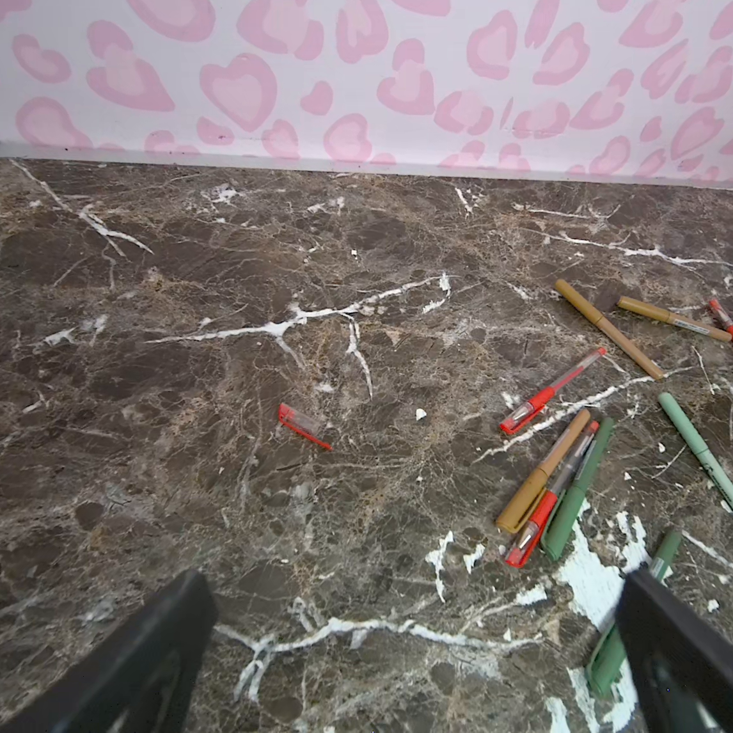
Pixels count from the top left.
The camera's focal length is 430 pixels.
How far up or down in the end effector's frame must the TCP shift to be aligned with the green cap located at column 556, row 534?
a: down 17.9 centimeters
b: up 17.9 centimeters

a

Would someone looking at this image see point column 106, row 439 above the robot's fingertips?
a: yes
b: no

a

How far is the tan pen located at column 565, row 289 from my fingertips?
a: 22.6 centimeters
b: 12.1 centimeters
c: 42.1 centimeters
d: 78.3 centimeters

c

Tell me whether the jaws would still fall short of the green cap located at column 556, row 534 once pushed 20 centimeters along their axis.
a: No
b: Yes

a

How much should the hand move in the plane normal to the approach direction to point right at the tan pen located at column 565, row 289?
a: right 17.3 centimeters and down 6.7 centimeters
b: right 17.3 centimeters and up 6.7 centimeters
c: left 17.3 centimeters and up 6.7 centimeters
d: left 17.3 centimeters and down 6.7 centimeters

a

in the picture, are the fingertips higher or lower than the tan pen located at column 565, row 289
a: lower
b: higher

a

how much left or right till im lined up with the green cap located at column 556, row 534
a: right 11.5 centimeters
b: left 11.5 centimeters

a

